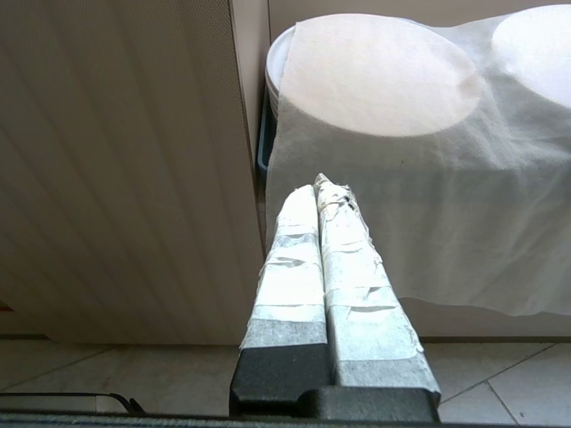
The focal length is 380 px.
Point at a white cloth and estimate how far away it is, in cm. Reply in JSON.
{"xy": [507, 183], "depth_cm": 37.3}
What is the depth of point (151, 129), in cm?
31.9
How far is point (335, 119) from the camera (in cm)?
36.2
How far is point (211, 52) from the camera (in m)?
0.265
